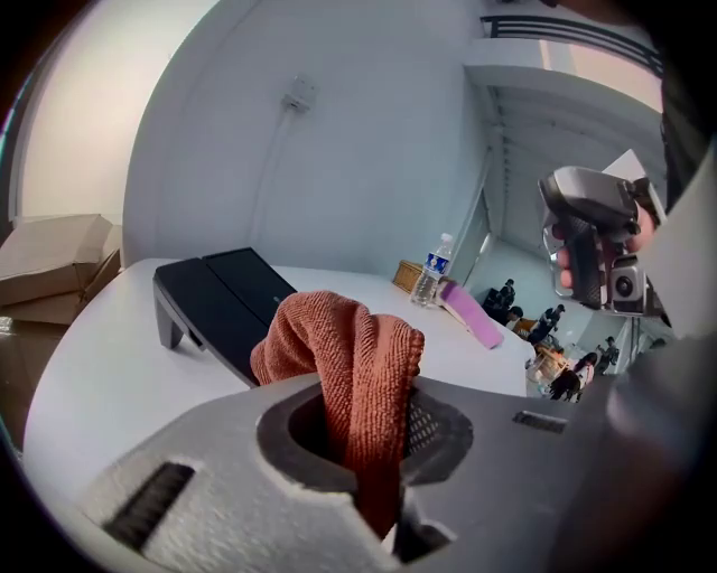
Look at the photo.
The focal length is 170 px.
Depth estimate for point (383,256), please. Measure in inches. Depth: 34.1 in.
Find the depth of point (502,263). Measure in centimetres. It's 309.2 cm away.
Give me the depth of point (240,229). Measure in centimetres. Maybe 41.1 cm.
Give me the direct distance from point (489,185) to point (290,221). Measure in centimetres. My estimate is 256.2 cm.
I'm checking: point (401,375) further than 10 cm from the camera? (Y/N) N
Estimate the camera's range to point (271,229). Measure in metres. Around 0.472 m.
